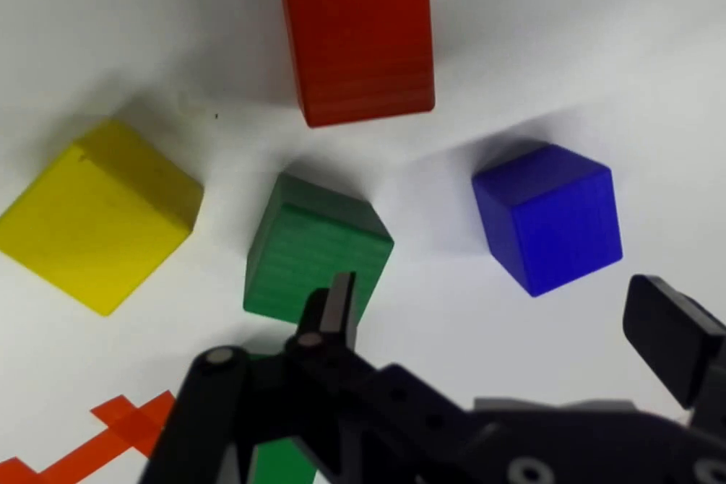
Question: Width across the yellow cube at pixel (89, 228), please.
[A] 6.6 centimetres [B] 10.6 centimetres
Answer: [A]

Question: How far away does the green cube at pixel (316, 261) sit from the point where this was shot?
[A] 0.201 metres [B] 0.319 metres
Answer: [A]

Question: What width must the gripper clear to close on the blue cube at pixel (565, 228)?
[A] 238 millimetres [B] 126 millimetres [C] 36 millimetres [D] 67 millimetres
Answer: [D]

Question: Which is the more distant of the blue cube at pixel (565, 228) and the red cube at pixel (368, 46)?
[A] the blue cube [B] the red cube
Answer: [A]

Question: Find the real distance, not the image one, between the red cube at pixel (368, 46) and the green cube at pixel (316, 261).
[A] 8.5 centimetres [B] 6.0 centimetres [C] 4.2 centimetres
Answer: [A]

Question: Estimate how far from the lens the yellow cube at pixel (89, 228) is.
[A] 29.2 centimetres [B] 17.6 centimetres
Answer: [B]

